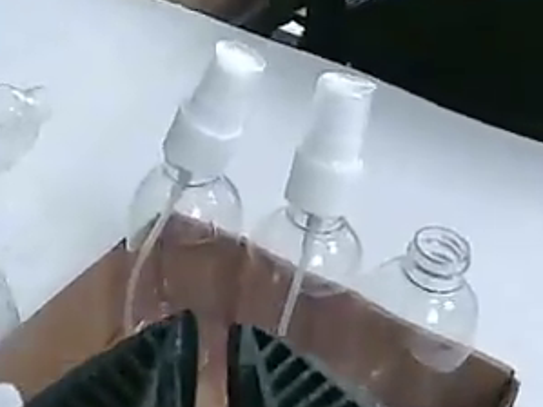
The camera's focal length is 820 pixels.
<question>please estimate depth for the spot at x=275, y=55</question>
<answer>roughly 56.6 centimeters</answer>
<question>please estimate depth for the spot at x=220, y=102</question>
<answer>roughly 25.8 centimeters</answer>
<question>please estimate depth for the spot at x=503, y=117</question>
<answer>roughly 67.4 centimeters</answer>
